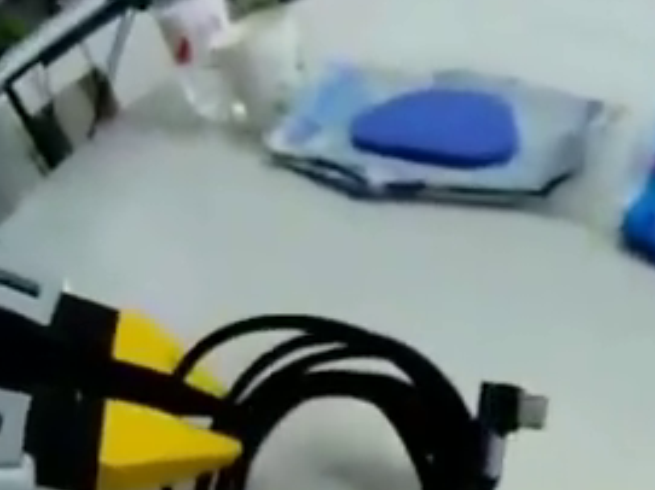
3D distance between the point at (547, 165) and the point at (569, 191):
1.8 centimeters
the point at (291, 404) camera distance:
15.9 centimeters
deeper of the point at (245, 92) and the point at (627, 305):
the point at (245, 92)
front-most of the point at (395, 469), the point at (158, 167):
the point at (395, 469)
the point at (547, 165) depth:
24.3 centimeters
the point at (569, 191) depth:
24.0 centimeters
